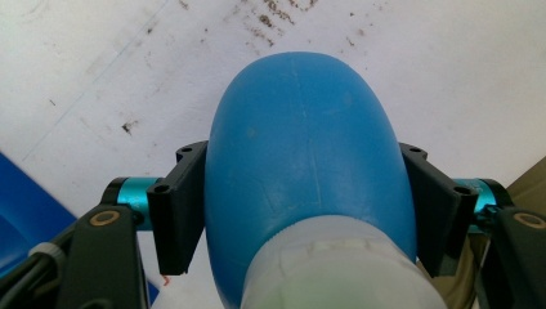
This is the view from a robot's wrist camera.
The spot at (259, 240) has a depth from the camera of 7.0 centimetres.
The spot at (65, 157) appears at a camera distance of 22.3 centimetres.
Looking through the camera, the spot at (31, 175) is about 22.4 centimetres away.
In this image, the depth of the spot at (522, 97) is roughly 22.3 centimetres.
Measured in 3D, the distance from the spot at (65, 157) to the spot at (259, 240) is 22.4 centimetres.
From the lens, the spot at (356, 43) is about 21.2 centimetres away.
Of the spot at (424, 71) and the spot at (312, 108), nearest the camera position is the spot at (312, 108).
